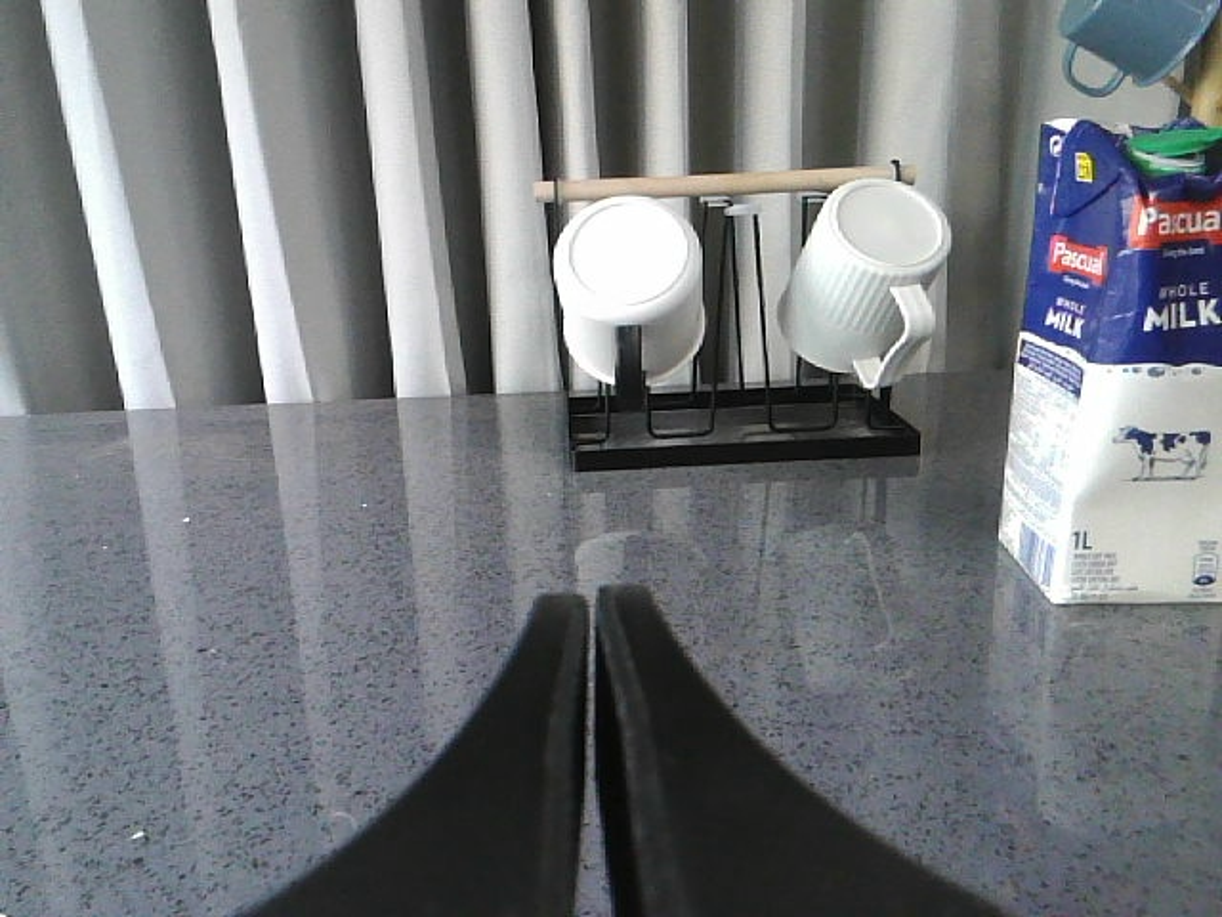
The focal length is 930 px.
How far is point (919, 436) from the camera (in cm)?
59.6
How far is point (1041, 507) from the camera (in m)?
0.426
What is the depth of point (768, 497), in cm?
53.8
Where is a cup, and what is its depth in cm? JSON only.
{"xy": [854, 314], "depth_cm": 55.2}
